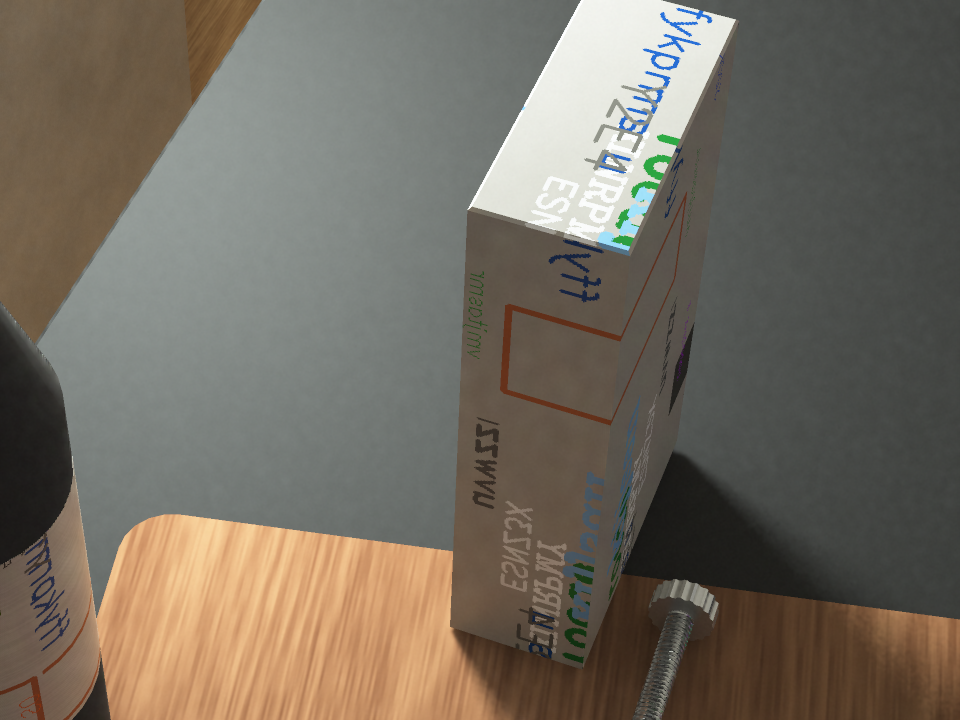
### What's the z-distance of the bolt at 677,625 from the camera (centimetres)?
65.4 cm

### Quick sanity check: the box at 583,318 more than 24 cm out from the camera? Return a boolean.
True

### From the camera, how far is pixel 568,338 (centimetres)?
56.3 cm

